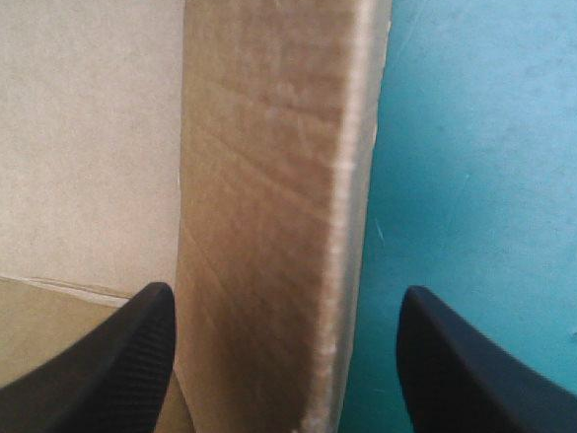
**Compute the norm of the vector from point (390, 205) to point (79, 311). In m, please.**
0.138 meters

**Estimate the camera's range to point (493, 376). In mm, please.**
82 millimeters

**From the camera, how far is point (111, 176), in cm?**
19.4 centimeters

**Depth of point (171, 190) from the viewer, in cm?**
19.0 centimeters

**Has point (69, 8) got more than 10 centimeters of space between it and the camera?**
yes

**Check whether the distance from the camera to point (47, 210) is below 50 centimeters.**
yes

